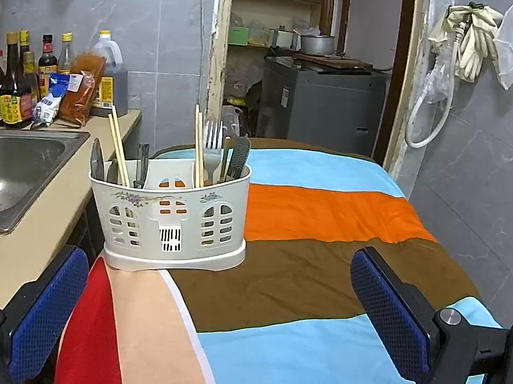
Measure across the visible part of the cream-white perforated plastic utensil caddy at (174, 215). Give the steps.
Actual span ≈ 17.3 cm
Endpoints: (99, 215), (244, 215)
Apparent span = 244 - 99 = 145 px
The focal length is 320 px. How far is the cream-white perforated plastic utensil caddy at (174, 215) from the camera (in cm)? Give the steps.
Depth = focal length × actual span / apparent span = 320 × 17.3 / 145 = 38.2 cm
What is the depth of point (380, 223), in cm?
50.7
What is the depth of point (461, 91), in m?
0.849
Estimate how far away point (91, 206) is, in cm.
52.2
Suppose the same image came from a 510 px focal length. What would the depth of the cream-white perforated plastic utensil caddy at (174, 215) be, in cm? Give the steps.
Depth = focal length × actual span / apparent span = 510 × 17.3 / 145 = 60.8 cm
